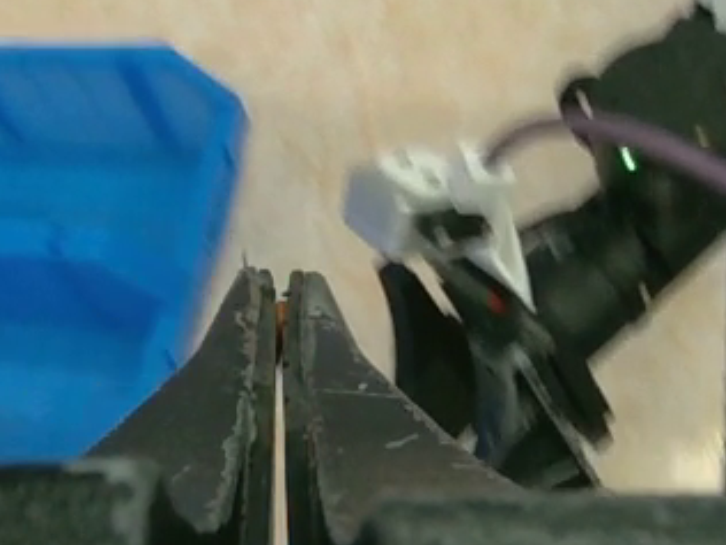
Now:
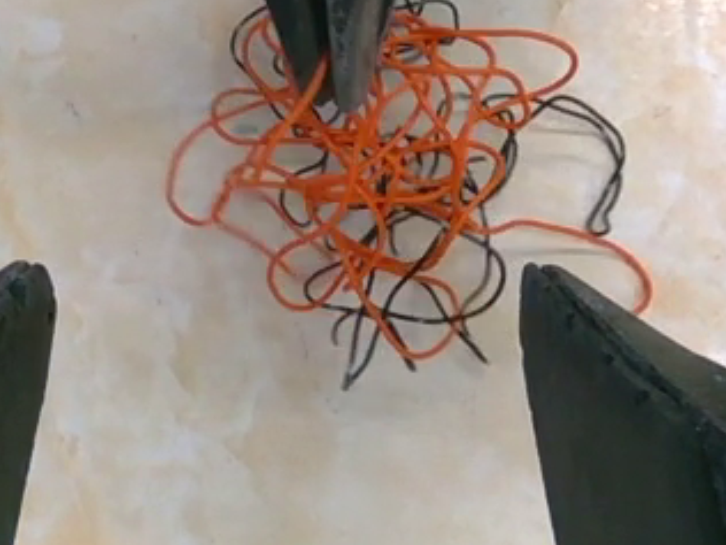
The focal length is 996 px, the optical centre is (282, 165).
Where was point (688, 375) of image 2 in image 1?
on the gripper
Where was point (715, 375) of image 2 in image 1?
on the gripper
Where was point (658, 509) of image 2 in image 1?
on the gripper
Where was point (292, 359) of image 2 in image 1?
out of view
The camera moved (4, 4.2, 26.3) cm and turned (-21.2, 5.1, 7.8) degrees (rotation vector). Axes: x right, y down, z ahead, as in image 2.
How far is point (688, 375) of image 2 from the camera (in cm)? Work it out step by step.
Match in image 1: it moves with the camera, so can't triangulate
Estimated depth ≈ 10.1 cm
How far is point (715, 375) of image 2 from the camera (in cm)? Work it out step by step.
Match in image 1: it moves with the camera, so can't triangulate
Estimated depth ≈ 10.2 cm
